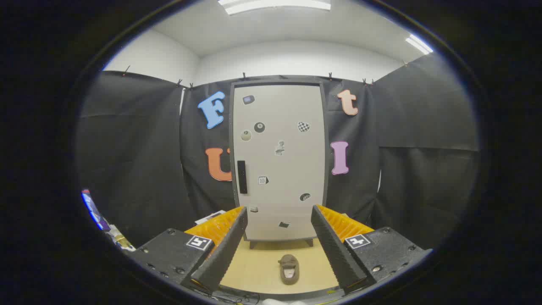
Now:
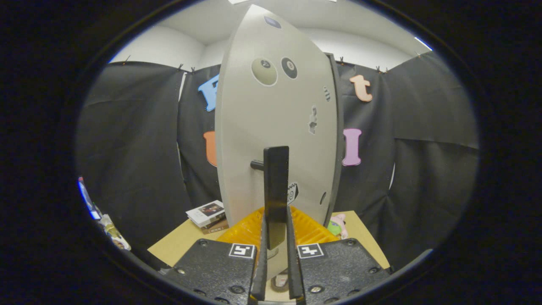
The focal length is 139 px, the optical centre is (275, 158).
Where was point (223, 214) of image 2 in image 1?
hidden
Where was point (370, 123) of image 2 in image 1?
[356, 135]
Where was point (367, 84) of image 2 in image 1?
[353, 98]
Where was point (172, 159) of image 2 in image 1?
[176, 173]
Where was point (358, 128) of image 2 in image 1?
[344, 141]
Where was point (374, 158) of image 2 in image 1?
[361, 166]
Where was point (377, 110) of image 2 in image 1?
[362, 122]
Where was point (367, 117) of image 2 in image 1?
[353, 129]
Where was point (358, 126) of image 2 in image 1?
[345, 139]
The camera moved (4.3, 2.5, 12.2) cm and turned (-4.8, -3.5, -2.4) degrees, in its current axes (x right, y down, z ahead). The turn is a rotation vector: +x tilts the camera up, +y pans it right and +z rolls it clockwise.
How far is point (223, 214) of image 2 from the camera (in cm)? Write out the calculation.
Match in image 1: hidden, so can't triangulate
Estimated depth: about 71.5 cm
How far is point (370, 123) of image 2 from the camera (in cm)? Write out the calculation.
Match in image 1: (356, 135)
Lens distortion: too large to triangulate
Estimated depth: about 87.9 cm
